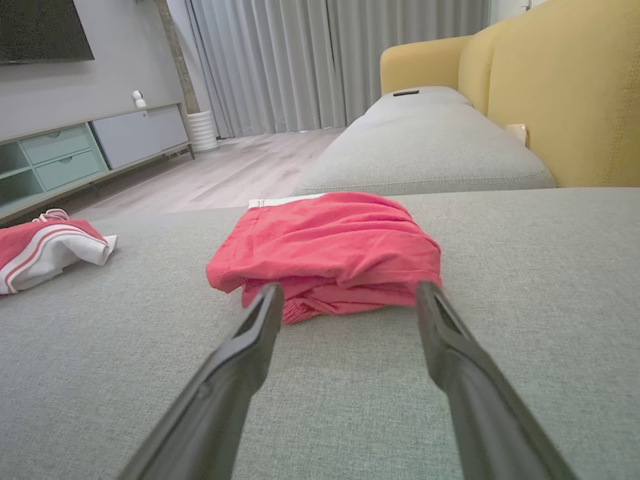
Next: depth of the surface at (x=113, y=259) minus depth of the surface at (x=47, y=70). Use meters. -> -1.99 m.
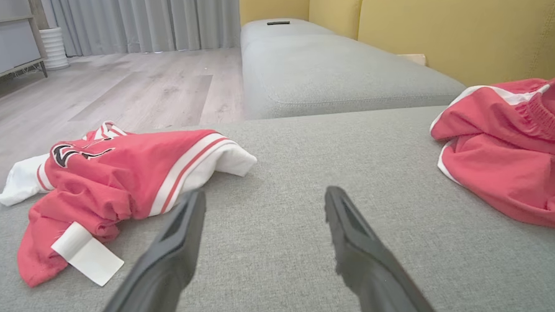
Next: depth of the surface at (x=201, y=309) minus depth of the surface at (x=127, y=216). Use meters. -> -0.04 m.
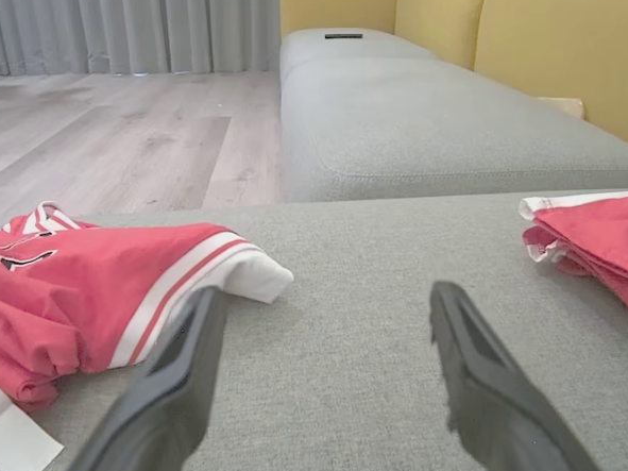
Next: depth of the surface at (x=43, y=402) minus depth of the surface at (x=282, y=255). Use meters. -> -0.14 m.
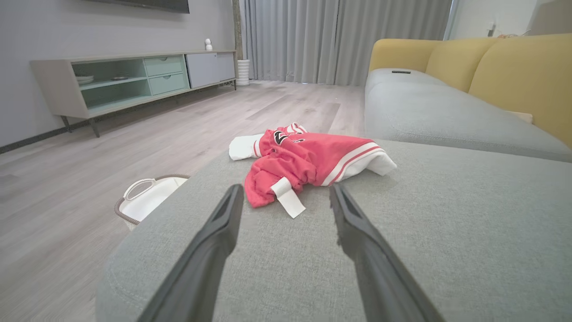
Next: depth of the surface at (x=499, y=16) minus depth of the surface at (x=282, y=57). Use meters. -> -2.14 m.
